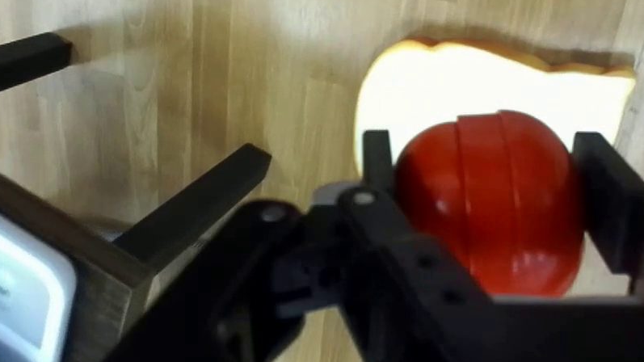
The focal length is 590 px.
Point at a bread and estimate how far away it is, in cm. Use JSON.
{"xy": [477, 83], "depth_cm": 29.4}
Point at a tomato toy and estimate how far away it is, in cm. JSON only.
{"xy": [492, 197], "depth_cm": 13.9}
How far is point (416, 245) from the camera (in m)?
0.10
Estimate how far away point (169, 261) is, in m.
0.28
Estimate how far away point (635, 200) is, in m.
0.13
